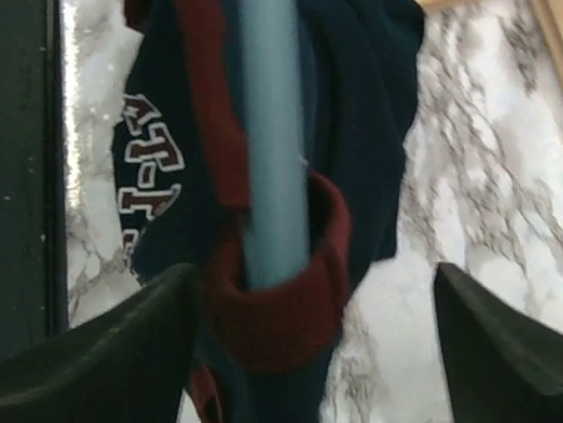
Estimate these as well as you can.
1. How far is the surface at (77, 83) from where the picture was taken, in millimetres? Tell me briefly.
439 mm.
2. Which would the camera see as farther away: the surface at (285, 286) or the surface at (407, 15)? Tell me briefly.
The surface at (407, 15) is further.
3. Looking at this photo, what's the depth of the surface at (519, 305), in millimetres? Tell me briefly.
It's roughly 464 mm from the lens.
